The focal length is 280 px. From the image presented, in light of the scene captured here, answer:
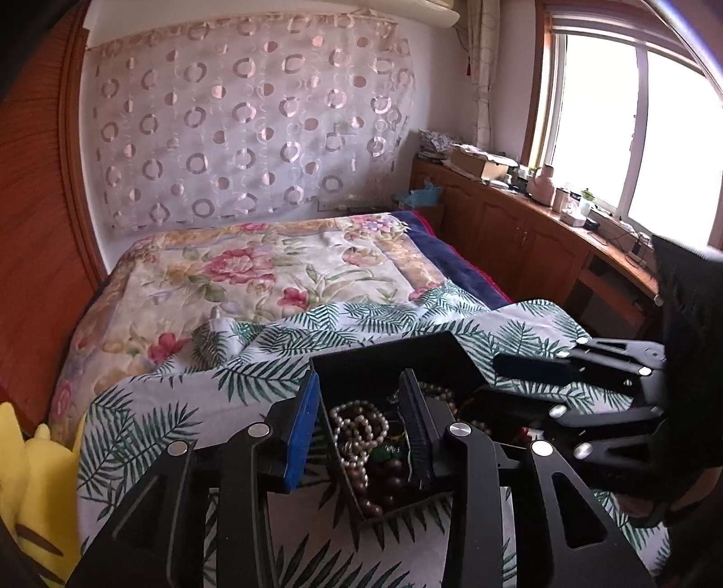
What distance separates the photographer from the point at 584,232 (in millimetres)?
998

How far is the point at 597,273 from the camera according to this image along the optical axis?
2.962ft

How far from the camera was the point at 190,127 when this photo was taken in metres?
1.227

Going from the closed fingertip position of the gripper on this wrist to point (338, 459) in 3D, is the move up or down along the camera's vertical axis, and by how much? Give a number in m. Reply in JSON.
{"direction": "down", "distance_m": 0.055}

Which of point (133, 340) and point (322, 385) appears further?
point (133, 340)

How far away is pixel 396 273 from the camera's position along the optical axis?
967 mm

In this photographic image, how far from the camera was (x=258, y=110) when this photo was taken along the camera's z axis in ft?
4.441

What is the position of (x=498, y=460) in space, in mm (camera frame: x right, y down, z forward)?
(41, 45, 66)

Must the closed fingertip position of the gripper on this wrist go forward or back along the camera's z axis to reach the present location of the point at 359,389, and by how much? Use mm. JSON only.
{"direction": "forward", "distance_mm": 99}

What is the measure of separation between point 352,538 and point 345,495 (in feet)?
0.120

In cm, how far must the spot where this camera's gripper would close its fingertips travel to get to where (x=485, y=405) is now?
7.1

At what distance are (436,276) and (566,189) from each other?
1.092 meters

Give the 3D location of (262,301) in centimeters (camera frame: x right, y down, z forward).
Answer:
(-28.7, -2.1, 77.9)

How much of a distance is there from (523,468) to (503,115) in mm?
2246

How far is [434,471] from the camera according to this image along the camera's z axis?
6.6cm

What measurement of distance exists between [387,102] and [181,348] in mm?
1953

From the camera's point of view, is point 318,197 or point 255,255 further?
point 318,197

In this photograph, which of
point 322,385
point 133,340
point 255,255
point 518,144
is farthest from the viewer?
point 518,144

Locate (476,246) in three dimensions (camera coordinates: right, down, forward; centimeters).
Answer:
(71.8, -38.5, 160.2)

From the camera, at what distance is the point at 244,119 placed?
1.351m

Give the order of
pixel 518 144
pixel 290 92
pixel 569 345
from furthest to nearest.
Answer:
pixel 518 144 > pixel 290 92 > pixel 569 345

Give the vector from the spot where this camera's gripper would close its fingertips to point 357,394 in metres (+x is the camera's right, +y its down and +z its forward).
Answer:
(-0.002, 0.039, 0.099)

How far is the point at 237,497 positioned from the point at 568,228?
145.4 centimetres

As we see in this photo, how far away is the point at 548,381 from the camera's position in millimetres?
140

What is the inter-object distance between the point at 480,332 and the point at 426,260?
785 mm

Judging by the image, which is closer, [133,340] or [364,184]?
[133,340]

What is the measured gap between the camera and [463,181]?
156.4cm
